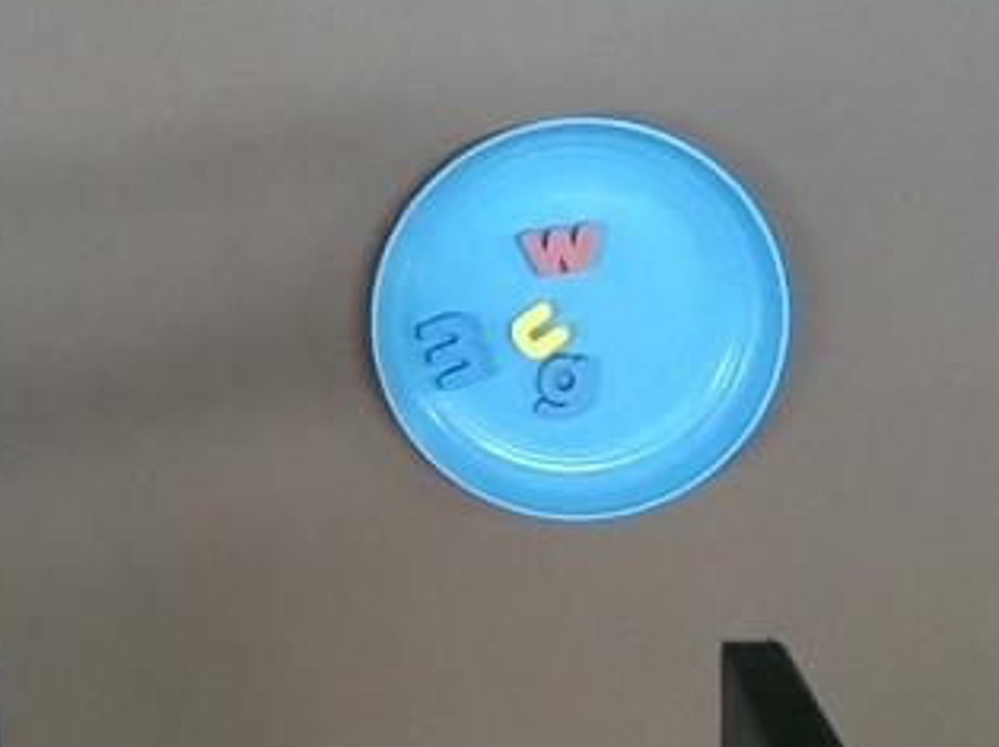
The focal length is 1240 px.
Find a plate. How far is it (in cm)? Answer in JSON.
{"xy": [580, 290], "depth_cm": 60.0}
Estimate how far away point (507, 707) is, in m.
0.65
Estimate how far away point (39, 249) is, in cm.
60.7
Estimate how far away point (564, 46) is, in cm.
58.4
